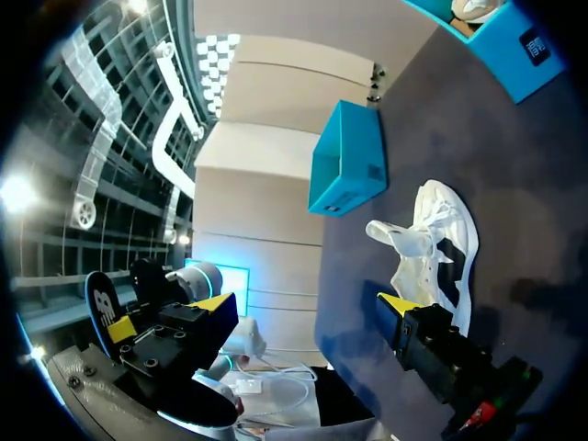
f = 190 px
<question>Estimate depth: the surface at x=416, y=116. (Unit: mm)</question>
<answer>362 millimeters</answer>
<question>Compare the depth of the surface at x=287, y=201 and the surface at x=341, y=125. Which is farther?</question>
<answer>The surface at x=287, y=201</answer>
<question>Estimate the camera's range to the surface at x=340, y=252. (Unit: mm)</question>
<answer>773 millimeters</answer>
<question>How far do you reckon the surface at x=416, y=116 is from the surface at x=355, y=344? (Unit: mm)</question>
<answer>678 millimeters</answer>
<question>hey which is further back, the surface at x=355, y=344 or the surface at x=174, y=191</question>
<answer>The surface at x=174, y=191</answer>
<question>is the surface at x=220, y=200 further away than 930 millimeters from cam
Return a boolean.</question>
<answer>True</answer>
